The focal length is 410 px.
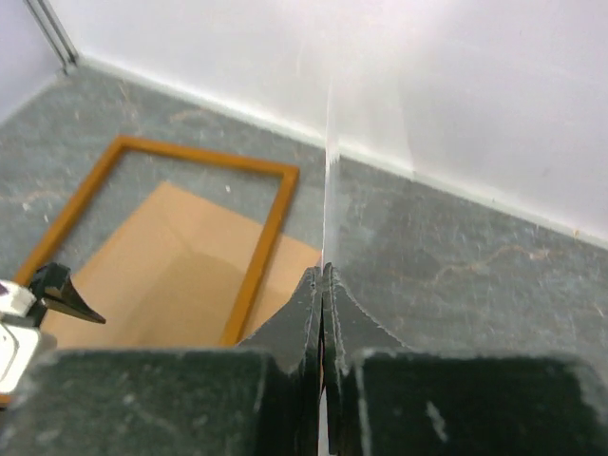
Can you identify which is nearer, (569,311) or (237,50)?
(569,311)

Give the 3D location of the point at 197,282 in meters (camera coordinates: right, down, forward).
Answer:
(-0.152, 0.078, 0.596)

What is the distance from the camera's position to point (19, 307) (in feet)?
0.966

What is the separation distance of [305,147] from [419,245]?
0.891 ft

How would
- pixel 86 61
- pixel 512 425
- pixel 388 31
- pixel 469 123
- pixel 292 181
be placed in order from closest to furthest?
pixel 512 425 < pixel 388 31 < pixel 469 123 < pixel 292 181 < pixel 86 61

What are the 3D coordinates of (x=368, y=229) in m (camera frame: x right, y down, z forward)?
(0.101, 0.002, 0.639)

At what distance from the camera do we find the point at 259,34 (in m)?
0.652

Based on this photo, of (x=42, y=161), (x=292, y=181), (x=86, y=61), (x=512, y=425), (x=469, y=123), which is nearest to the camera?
(x=512, y=425)

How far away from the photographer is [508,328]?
0.543m

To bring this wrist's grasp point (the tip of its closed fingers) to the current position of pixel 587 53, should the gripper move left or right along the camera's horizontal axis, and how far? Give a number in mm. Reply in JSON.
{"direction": "right", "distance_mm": 316}

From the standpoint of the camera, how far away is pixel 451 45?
0.518 m

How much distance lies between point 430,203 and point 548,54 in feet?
0.878

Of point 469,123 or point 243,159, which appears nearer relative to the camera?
point 469,123

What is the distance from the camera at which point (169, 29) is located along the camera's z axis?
0.739 m

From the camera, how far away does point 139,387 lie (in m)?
0.033

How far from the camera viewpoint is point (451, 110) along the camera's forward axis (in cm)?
59.0

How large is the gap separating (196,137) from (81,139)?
20.8 centimetres

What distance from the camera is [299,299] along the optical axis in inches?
4.28

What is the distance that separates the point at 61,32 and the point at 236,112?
0.433 metres

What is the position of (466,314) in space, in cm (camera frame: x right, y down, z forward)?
(22.7, 12.1, 55.7)

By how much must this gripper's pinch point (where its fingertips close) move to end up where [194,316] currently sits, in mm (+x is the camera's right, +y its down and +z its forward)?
(-155, 104, 418)

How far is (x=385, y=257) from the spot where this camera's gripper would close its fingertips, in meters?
0.476

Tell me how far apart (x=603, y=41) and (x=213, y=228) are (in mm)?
557

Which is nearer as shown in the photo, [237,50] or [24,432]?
[24,432]

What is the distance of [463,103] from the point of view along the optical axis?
570 mm

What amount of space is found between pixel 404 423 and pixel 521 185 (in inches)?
27.07

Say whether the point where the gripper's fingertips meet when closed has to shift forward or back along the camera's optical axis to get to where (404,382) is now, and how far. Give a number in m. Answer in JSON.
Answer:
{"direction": "back", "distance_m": 0.117}
